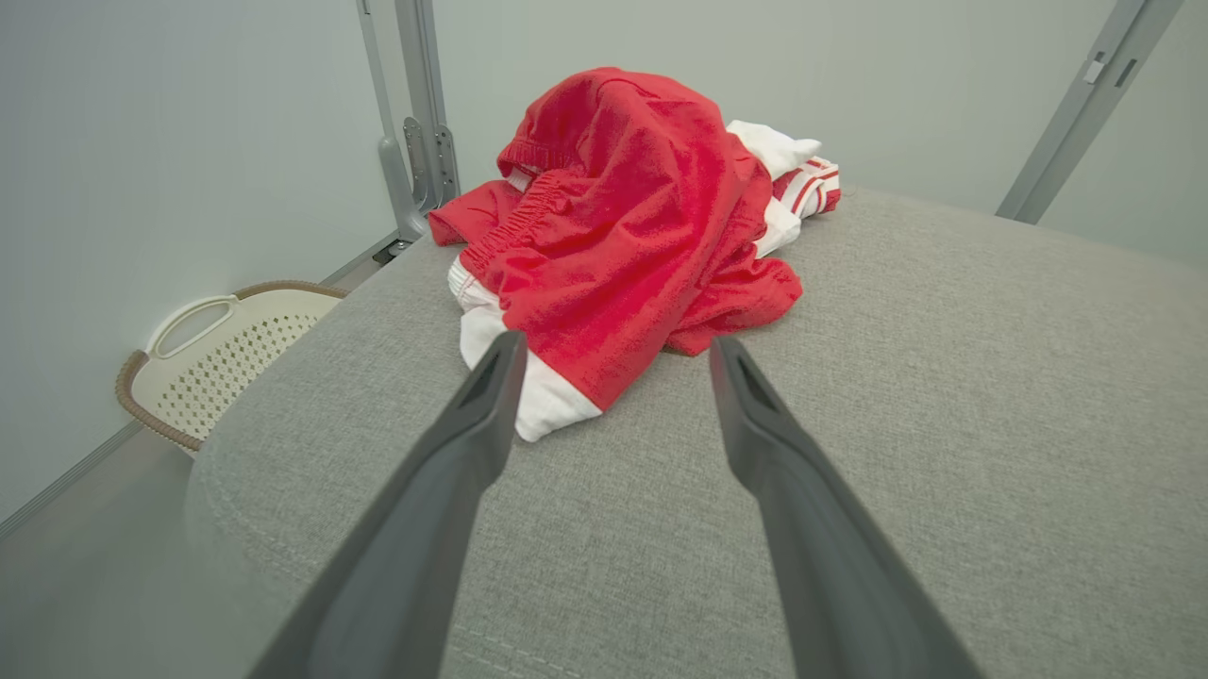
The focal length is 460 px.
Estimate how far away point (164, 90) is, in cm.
41.0
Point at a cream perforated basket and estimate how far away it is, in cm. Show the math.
Position in the image: (237, 348)
Edge pixels: (143, 424), (279, 281)
Apparent span = sqrt((279 - 143)^2 + (424 - 281)^2) = 197 px
Physical span ≈ 20.9 cm
Distance from the camera = focal length * physical span / apparent span = 460 * 20.9 / 197 = 48.8 cm
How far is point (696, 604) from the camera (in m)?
0.159
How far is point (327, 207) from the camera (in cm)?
62.2
